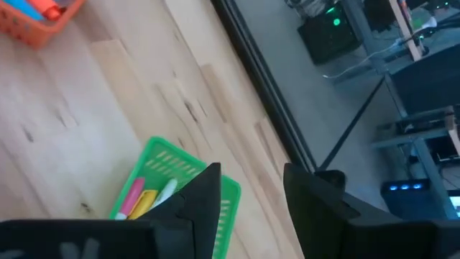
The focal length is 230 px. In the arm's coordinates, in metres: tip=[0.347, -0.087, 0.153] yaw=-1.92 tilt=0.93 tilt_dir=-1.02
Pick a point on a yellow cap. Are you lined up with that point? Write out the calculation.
Yellow cap: at (146, 200)
Spot straight below the gripper: (137, 188)
Offset right in the image ≈ 0.010 m
Offset up in the image ≈ -0.010 m
Image right, in the arm's axes = (cos(yaw), sin(yaw)) = (cos(-1.92), sin(-1.92)) = (-0.342, -0.940)
Image up, in the arm's axes = (-sin(yaw), cos(yaw)) = (0.940, -0.342)
Move = offset right × image right + offset up × image up = 0.010 × (-0.342, -0.940) + (-0.010) × (0.940, -0.342) = (-0.013, -0.006) m
Goal = tip + move = (0.347, -0.087) + (-0.013, -0.006) = (0.334, -0.093) m
Distance to move = √((-0.013)² + (-0.006)²) = 0.014 m
Lined up (within 0.02 m)? 0.014 < 0.02, so yes
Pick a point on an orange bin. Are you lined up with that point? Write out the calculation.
Orange bin: at (31, 31)
Spot straight below the gripper: (137, 188)
Offset right in the image ≈ -0.105 m
Offset up in the image ≈ 0.112 m
Image right, in the arm's axes = (cos(yaw), sin(yaw)) = (cos(-1.92), sin(-1.92)) = (-0.342, -0.940)
Image up, in the arm's axes = (-sin(yaw), cos(yaw)) = (0.940, -0.342)
Move = offset right × image right + offset up × image up = -0.105 × (-0.342, -0.940) + 0.112 × (0.940, -0.342) = (0.141, 0.060) m
Goal = tip + move = (0.347, -0.087) + (0.141, 0.060) = (0.488, -0.027) m
Distance to move = √(0.141² + 0.060²) = 0.153 m
Lined up (within 0.02 m)? 0.153 ≥ 0.02, so no
